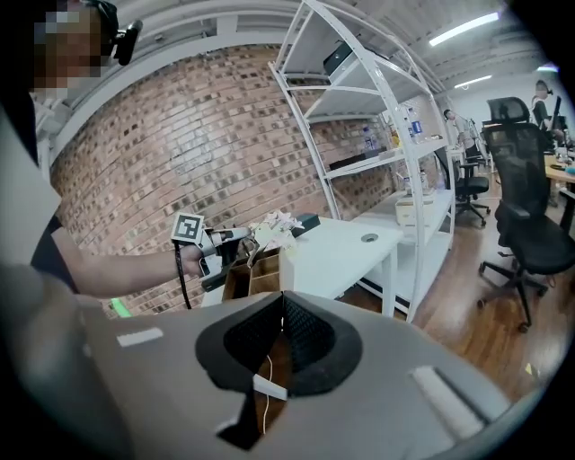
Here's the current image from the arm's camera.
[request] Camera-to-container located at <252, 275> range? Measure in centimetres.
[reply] 37.3cm
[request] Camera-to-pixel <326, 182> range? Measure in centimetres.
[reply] 86.7cm
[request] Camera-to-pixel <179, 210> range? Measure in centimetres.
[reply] 66.7cm
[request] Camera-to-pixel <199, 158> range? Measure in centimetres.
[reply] 66.0cm
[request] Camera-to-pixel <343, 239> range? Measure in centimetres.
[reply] 52.9cm
